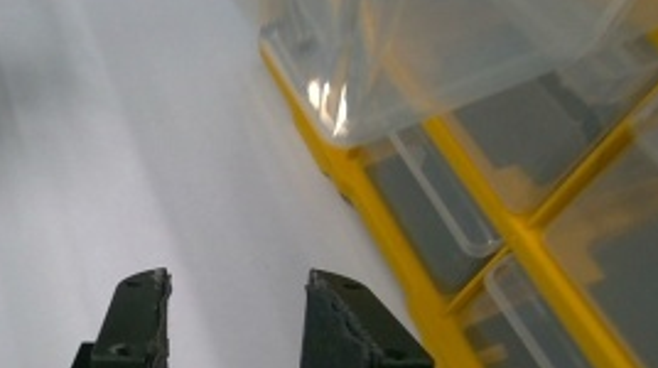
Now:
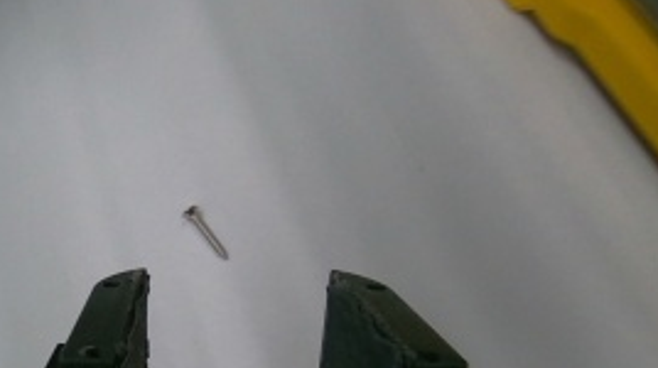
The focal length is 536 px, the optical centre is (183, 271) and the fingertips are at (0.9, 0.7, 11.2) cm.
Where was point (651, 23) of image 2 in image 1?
[380, 195]
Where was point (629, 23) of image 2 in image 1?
[370, 193]
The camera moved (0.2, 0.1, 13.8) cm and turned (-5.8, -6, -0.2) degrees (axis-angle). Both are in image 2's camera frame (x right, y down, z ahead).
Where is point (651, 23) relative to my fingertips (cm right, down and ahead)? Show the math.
Same point in image 1: (380, 195)
Lens distortion: small
Corrected for the turn = (380, 195) rotated by (5.8, 6, 0.2) degrees = (452, 135)
Parallax in x = 452 - 651 = -199 px
Pixels from centre = 452 - 183 = 269 px
Depth = (focal length * move right - pixels from centre * move ahead) / parallax = (536 * 0.2 - 269 * 13.8) / (-199) = (107.2 - 3712.2) / (-199) = -3605 / (-199) = 18.1 cm
Right of the camera ≈ 16.0 cm
Down from the camera ≈ -8.5 cm
Offset = (right, down, depth) - fingertips = (16.0, -8.5, 18.1) - (0.9, 0.7, 11.2) = (15.1, -9.2, 6.9) cm
Would closing now pinch that exact spot? no
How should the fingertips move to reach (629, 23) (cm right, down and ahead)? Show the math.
Same point in image 1: (370, 193)
Lens distortion: small
Corrected for the turn = (370, 193) rotated by (5.8, 6, 0.2) degrees = (441, 133)
Parallax in x = 441 - 629 = -188 px
Pixels from centre = 441 - 183 = 258 px
Depth = (focal length * move right - pixels from centre * move ahead) / parallax = (536 * 0.2 - 258 * 13.8) / (-188) = (107.2 - 3560.4) / (-188) = -3453.2 / (-188) = 18.4 cm
Right of the camera ≈ 15.5 cm
Down from the camera ≈ -8.6 cm
Offset = (right, down, depth) - fingertips = (15.5, -8.6, 18.4) - (0.9, 0.7, 11.2) = (14.6, -9.3, 7.2) cm
Would closing now pinch that exact spot? no
